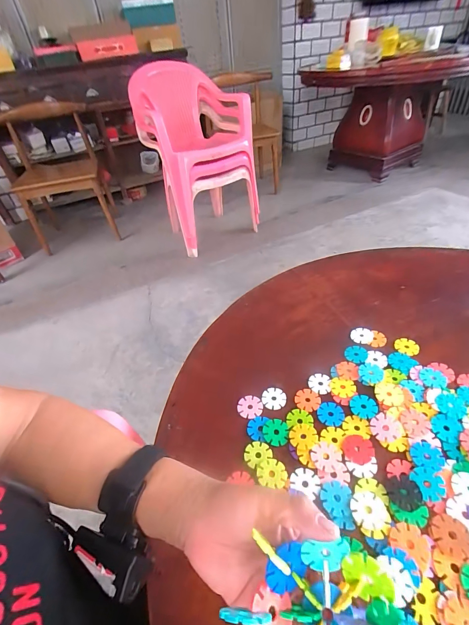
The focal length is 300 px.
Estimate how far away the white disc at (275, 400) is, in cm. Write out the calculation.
Edges: (261, 398), (286, 398)
True size ≈ 3.4 cm
Size in the image = 286 - 261 = 25 px
Distance from the camera = focal length * true size / size in the image = 300 * 3.4 / 25 = 40.8 cm
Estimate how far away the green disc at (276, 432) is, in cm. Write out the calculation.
Edges: (275, 418), (275, 447)
True size ≈ 3.4 cm
Size in the image = 447 - 418 = 29 px
Distance from the camera = focal length * true size / size in the image = 300 * 3.4 / 29 = 35.2 cm
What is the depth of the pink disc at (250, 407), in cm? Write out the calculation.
Edges: (236, 407), (263, 407)
True size ≈ 3.4 cm
Size in the image = 263 - 236 = 27 px
Distance from the camera = focal length * true size / size in the image = 300 * 3.4 / 27 = 37.8 cm
